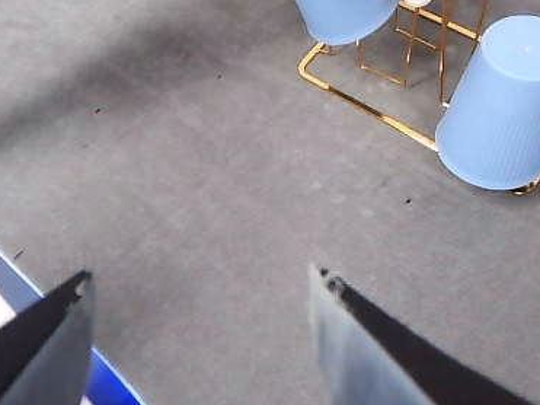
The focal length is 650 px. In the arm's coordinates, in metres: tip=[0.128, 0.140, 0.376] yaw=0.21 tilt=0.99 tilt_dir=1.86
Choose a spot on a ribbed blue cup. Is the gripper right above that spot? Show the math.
Ribbed blue cup: at (495, 136)
Where the gripper would land: below the picture
Gap right in the picture ≈ 0.162 m
Gap up in the picture ≈ 0.225 m
Picture right, in the arm's axes = (cos(yaw), sin(yaw)) = (cos(0.21), sin(0.21)) = (0.978, 0.208)
Picture up, in the arm's axes = (-sin(yaw), cos(yaw)) = (-0.208, 0.978)
Move = gap right · picture right + gap up · picture up = 0.162 · (0.978, 0.208) + 0.225 · (-0.208, 0.978) = (0.112, 0.254) m
New position = tip + move = (0.128, 0.140) + (0.112, 0.254) = (0.240, 0.394) m
Distance to move = √(0.112² + 0.254²) = 0.278 m
Lined up (within 0.02 m)? 0.278 ≥ 0.02, so no
